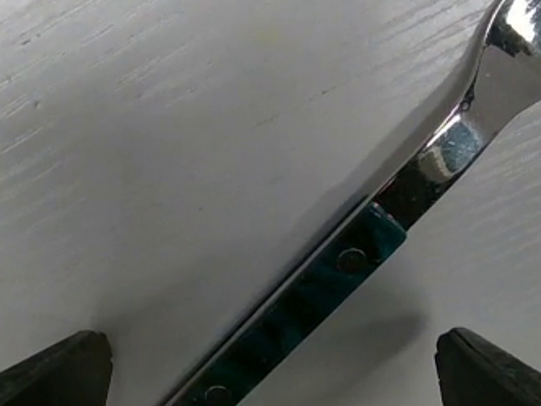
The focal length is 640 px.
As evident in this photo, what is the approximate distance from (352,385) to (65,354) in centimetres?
7.2

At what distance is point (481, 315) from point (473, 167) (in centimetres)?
4.0

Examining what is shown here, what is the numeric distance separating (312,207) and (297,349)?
0.124ft

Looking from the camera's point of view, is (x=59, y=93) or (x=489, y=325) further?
(x=489, y=325)

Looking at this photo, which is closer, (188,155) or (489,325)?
(188,155)

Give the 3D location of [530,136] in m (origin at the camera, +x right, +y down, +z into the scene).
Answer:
(0.056, -0.014, 0.138)

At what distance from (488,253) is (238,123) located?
0.218ft

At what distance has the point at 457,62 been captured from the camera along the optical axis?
13.0 centimetres

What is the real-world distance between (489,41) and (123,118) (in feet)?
0.24

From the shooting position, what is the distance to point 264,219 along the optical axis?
14.0cm

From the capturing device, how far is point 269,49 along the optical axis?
126mm

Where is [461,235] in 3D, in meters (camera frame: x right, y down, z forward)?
(0.044, 0.008, 0.146)

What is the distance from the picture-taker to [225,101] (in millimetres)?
129

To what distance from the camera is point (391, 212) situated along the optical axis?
0.447 feet

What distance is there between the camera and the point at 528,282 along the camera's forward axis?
153mm

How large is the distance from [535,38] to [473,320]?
0.07 metres

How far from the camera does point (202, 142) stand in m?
0.13

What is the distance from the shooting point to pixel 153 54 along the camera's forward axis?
0.409ft

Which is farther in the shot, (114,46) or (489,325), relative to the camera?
(489,325)

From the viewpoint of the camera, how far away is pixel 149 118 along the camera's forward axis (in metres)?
0.13

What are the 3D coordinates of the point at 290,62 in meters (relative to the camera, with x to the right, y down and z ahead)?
(0.004, -0.027, 0.128)
